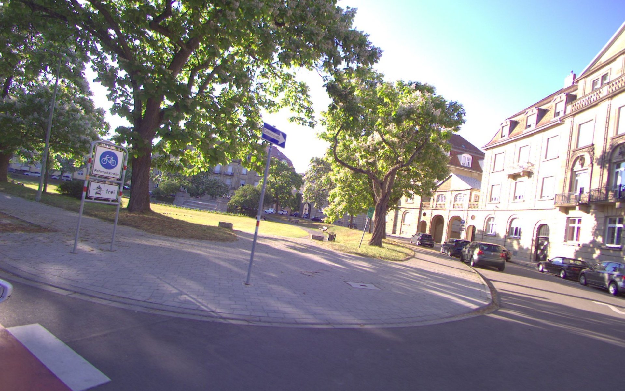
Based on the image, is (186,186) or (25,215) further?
(186,186)

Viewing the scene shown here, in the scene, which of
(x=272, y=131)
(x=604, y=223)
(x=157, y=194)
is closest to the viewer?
(x=272, y=131)

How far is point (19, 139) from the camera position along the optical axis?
2182cm

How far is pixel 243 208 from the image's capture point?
221 feet

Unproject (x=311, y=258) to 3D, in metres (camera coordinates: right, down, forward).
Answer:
(-0.07, 1.68, 10.26)

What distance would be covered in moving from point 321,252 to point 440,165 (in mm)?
19485

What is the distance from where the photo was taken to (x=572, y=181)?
1147 inches

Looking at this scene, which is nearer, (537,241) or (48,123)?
(48,123)

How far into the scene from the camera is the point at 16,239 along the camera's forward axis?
6.91 m

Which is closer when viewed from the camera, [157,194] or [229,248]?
[229,248]

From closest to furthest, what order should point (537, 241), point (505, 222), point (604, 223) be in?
point (604, 223) → point (537, 241) → point (505, 222)

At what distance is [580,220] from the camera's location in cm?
2829

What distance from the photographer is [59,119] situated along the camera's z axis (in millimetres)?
18487

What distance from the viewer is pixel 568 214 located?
2886cm

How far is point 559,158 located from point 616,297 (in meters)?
22.1

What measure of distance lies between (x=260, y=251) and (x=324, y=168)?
43.0m

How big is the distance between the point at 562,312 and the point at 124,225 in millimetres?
14025

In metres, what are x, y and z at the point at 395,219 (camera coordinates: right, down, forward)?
(16.53, 3.04, 65.20)

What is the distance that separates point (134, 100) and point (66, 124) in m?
10.2

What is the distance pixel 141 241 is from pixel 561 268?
2390 cm

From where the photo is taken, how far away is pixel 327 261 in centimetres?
1031

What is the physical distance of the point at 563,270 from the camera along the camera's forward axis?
67.6 feet

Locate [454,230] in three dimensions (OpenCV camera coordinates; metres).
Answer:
(27.06, 4.83, 61.81)
